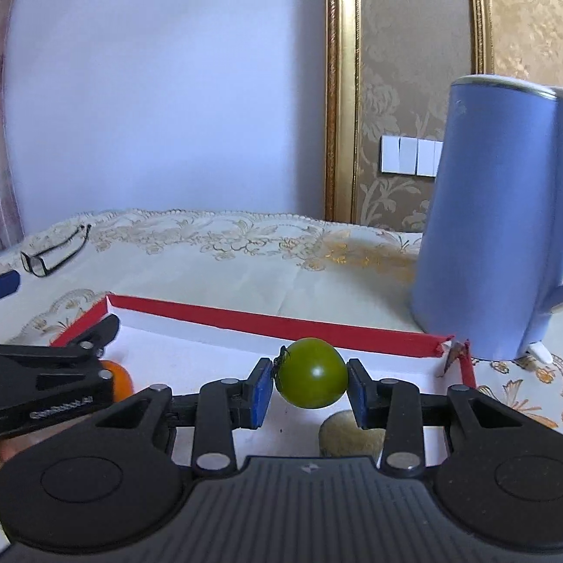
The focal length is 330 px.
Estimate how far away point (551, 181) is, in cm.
17.5
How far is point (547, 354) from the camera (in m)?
0.22
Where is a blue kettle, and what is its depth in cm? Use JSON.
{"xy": [507, 225], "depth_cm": 20.0}
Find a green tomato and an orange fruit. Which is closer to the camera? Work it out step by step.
Green tomato: at (312, 373), depth ≈ 12.5 cm
Orange fruit: at (120, 381), depth ≈ 18.8 cm
Comparison: 12.5 < 18.8
Closer: green tomato
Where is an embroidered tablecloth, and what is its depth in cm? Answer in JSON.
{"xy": [234, 269], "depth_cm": 38.9}
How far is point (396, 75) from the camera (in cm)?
60.5
